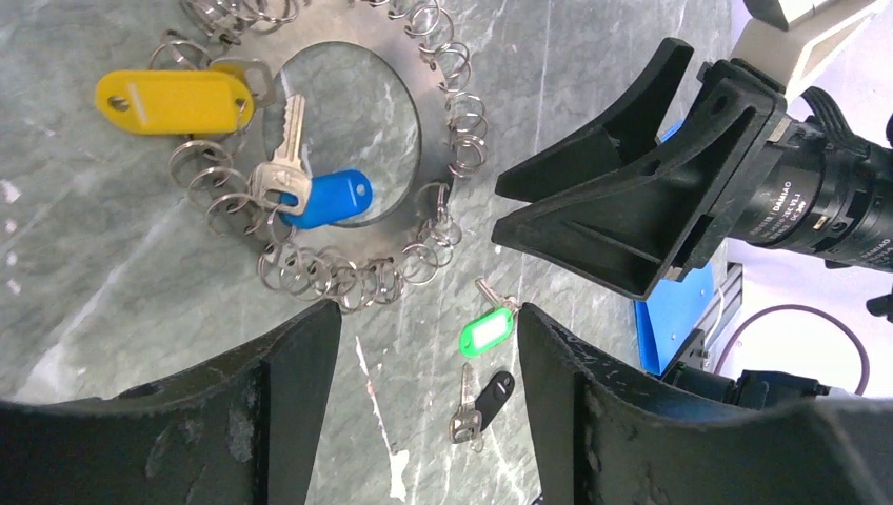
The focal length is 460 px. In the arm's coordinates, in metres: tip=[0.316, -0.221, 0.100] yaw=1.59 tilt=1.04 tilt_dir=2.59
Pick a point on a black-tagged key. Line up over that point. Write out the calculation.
Black-tagged key: at (494, 395)
Spot straight below the gripper: (304, 280)
Error right in the picture: about 0.138 m
Error up in the picture: about -0.092 m
Picture right, in the arm's axes = (cos(yaw), sin(yaw)) = (cos(1.59), sin(1.59)) = (-0.019, 1.000)
Picture up, in the arm's axes = (-sin(yaw), cos(yaw)) = (-1.000, -0.019)
Move = error right * picture right + error up * picture up = 0.138 * (-0.019, 1.000) + (-0.092) * (-1.000, -0.019) = (0.089, 0.140) m
New position = tip + move = (0.316, -0.221) + (0.089, 0.140) = (0.405, -0.081) m
Length of the move = sqrt(0.089^2 + 0.140^2) = 0.166 m
Lined up before the move (within 0.02 m)? 0.166 >= 0.02, so no
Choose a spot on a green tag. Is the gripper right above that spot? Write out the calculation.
Green tag: at (491, 328)
Spot straight below the gripper: (304, 280)
Error right in the picture: about 0.131 m
Error up in the picture: about -0.043 m
Picture right, in the arm's axes = (cos(yaw), sin(yaw)) = (cos(1.59), sin(1.59)) = (-0.019, 1.000)
Picture up, in the arm's axes = (-sin(yaw), cos(yaw)) = (-1.000, -0.019)
Move = error right * picture right + error up * picture up = 0.131 * (-0.019, 1.000) + (-0.043) * (-1.000, -0.019) = (0.041, 0.132) m
New position = tip + move = (0.316, -0.221) + (0.041, 0.132) = (0.357, -0.089) m
Length of the move = sqrt(0.041^2 + 0.132^2) = 0.138 m
Lined up (within 0.02 m)? 0.138 >= 0.02, so no
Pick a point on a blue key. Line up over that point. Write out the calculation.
Blue key: at (342, 188)
Spot straight below the gripper: (304, 280)
Error right in the picture: about 0.014 m
Error up in the picture: about 0.043 m
Picture right, in the arm's axes = (cos(yaw), sin(yaw)) = (cos(1.59), sin(1.59)) = (-0.019, 1.000)
Picture up, in the arm's axes = (-sin(yaw), cos(yaw)) = (-1.000, -0.019)
Move = error right * picture right + error up * picture up = 0.014 * (-0.019, 1.000) + 0.043 * (-1.000, -0.019) = (-0.043, 0.013) m
New position = tip + move = (0.316, -0.221) + (-0.043, 0.013) = (0.273, -0.208) m
Length of the move = sqrt((-0.043)^2 + 0.013^2) = 0.045 m
Lined up before the move (within 0.02 m)? 0.045 >= 0.02, so no
